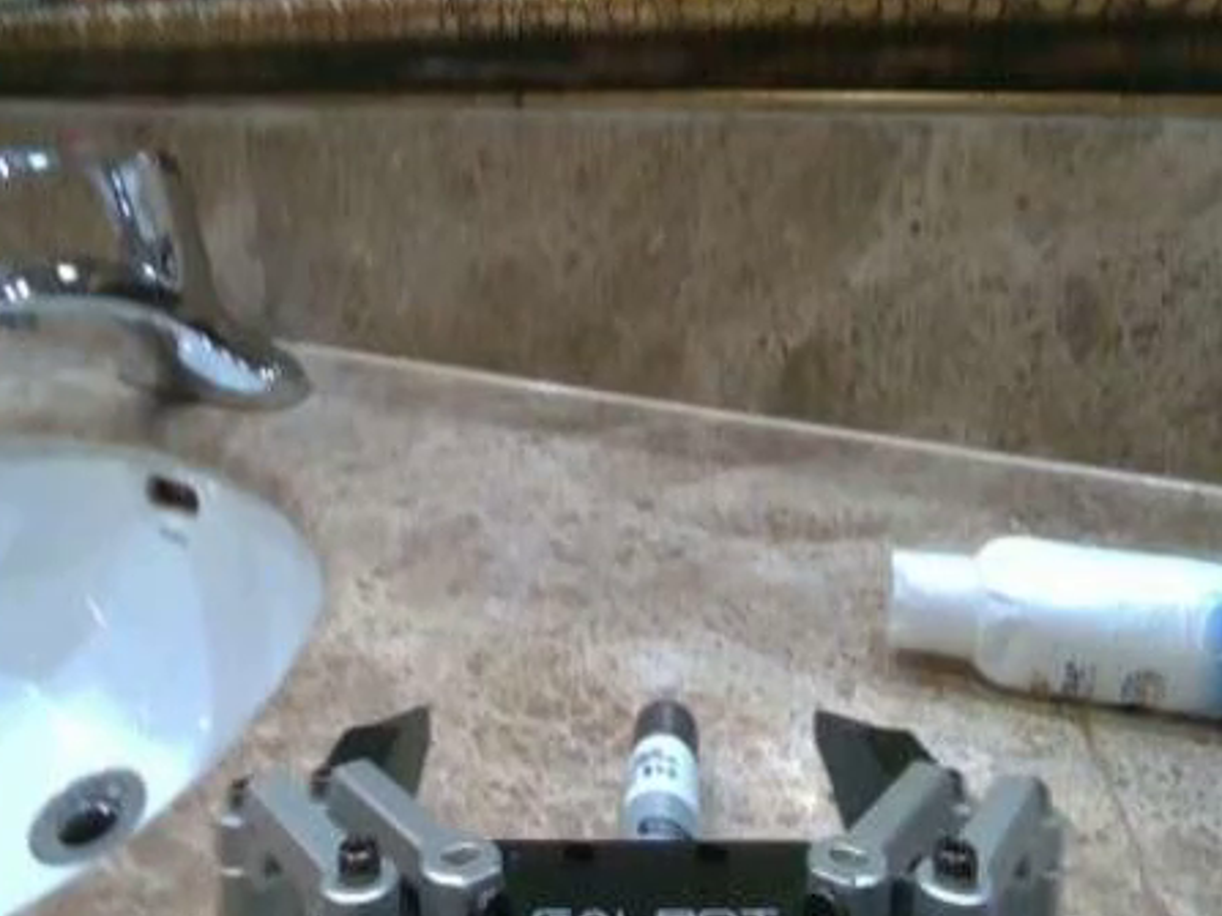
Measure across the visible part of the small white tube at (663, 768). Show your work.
True size: about 2.1 cm
Endpoints: (627, 768), (698, 768)
Size in the image = 698 - 627 = 71 px
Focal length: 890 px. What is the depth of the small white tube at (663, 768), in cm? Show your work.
Depth = focal length * true size / size in the image = 890 * 2.1 / 71 = 26.3 cm
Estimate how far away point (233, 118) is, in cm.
61.2
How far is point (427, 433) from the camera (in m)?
0.505
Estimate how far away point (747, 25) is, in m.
0.435
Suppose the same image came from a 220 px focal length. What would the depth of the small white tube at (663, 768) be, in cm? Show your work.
Depth = focal length * true size / size in the image = 220 * 2.1 / 71 = 6.5 cm
